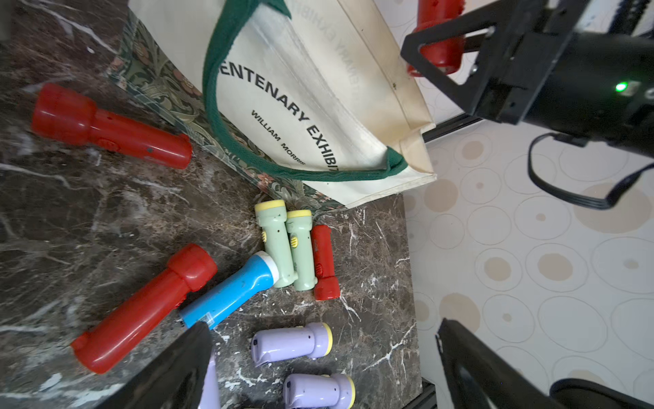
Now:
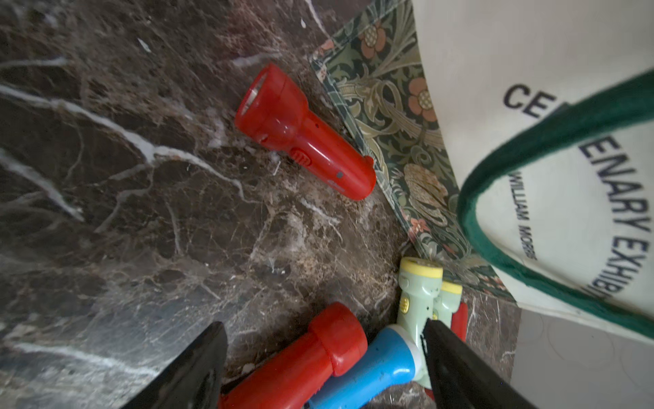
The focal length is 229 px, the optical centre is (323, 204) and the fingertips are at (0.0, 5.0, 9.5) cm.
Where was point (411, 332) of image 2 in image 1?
[271, 253]
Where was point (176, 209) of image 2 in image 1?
[0, 205]
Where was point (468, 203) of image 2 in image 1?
[232, 137]
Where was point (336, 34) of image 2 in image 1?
[119, 52]
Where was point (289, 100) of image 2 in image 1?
[69, 104]
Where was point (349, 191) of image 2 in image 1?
[169, 161]
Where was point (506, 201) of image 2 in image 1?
[264, 131]
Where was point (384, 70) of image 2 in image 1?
[158, 70]
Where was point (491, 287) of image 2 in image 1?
[324, 201]
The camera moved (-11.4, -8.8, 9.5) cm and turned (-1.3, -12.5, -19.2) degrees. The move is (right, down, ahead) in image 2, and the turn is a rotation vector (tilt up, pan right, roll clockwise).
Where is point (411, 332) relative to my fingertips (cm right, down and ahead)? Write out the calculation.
Match in image 1: (271, 253)
Lens distortion: small
Without the rotation = (271, 253) rotated by (1.3, 12.5, 19.2) degrees = (309, 235)
Shift in x = 309 − 411 = -102 px
Pixels from centre = 309 − 323 = -14 px
Depth = (focal length × move right − pixels from centre × move ahead) ÷ shift = (229 × (-11.4) − (-14) × 9.5) ÷ (-102) = (-2610.6 − (-133)) ÷ (-102) = -2477.6 ÷ (-102) = 24.3 cm
Right of the camera ≈ 9.3 cm
Down from the camera ≈ 12.7 cm
From the fingertips = (right, down, depth) − fingertips = (9.3, 12.7, 24.3) − (0.0, 5.0, 9.5) = (9.3, 7.7, 14.8) cm
If I closed now, would that point be between the fingertips? no
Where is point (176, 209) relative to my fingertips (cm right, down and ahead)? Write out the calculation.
Match in image 1: (0, 205)
Lens distortion: small
Without the rotation = (0, 205) rotated by (1.3, 12.5, 19.2) degrees = (128, 124)
Shift in y = 124 − 209 = -85 px
Pixels from centre = 124 − 204 = -80 px
Depth = (focal length × move down − pixels from centre × move ahead) ÷ shift = (229 × (-8.8) − (-80) × 9.5) ÷ (-85) = (-2015.2 − (-760)) ÷ (-85) = -1255.2 ÷ (-85) = 14.8 cm
Right of the camera = (x − centre x) × depth ÷ focal length = (176 − 323) × 14.8 ÷ 229 = -9.5 cm
Down from the camera = (y − centre y) × depth ÷ focal length = (209 − 204) × 14.8 ÷ 229 = 0.3 cm
From the fingertips = (right, down, depth) − fingertips = (-9.5, 0.3, 14.8) − (0.0, 5.0, 9.5) = (-9.5, -4.7, 5.3) cm
If I closed now, would that point be between the fingertips? no
